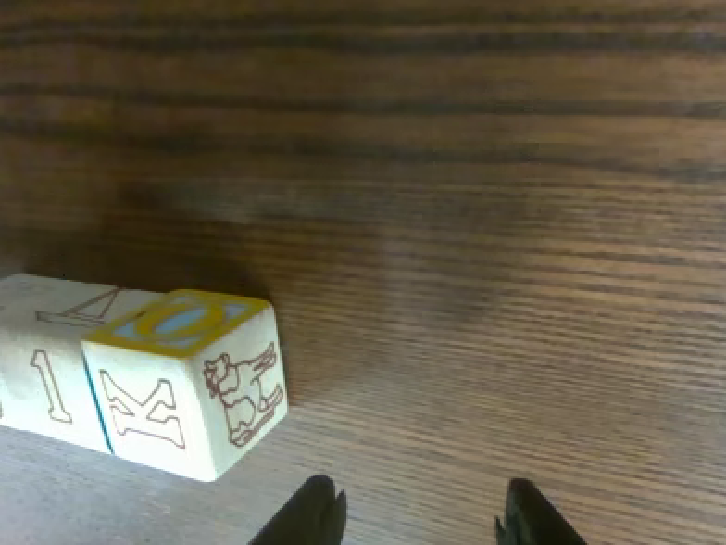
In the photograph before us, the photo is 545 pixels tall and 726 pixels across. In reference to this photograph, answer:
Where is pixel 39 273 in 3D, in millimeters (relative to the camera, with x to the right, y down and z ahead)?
(-93, 0, 182)

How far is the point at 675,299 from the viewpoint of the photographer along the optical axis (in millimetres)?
100

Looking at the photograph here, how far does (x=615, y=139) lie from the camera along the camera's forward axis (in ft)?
0.32

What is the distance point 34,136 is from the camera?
163 millimetres

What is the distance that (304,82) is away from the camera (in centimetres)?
12.1

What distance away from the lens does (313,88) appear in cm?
12.0

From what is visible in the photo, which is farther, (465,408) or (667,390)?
(465,408)

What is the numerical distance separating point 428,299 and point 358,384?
0.100 ft

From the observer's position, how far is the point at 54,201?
168 mm

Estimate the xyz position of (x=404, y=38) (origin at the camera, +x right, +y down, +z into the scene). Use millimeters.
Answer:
(8, -42, 108)

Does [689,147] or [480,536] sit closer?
[689,147]

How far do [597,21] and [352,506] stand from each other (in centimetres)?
12.6

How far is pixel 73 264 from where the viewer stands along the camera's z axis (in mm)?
174

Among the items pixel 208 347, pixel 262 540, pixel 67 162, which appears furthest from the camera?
pixel 67 162

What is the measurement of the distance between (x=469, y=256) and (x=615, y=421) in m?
0.04

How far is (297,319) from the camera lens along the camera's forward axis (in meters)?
0.14

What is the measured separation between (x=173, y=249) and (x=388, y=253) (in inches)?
2.33

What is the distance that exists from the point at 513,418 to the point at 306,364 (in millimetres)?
51

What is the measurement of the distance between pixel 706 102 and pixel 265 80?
0.269 feet

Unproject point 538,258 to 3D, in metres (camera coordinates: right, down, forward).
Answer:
(0.033, -0.003, 0.110)

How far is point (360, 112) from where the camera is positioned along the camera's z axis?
0.12 metres

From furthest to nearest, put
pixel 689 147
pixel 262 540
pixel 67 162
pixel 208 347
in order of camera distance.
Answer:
pixel 67 162, pixel 208 347, pixel 689 147, pixel 262 540

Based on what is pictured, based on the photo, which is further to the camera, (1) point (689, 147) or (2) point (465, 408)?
(2) point (465, 408)
